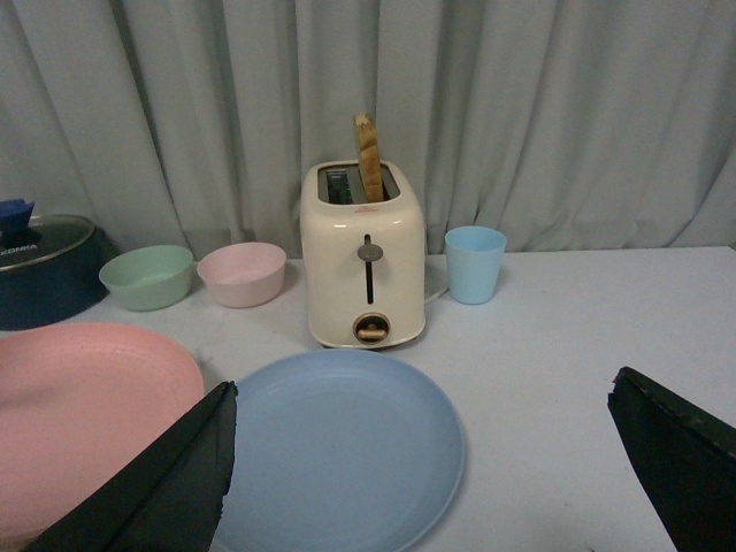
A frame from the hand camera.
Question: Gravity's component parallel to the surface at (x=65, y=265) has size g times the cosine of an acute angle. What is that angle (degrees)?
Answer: 3

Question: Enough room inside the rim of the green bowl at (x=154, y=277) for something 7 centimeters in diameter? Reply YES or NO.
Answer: YES

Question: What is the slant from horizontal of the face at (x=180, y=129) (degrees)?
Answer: 86

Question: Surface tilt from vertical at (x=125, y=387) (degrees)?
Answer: 88

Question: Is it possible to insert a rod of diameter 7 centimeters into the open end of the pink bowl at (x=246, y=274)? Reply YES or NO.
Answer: YES

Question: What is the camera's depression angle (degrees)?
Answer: 29

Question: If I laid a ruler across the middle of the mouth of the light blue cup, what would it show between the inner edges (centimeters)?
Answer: 7

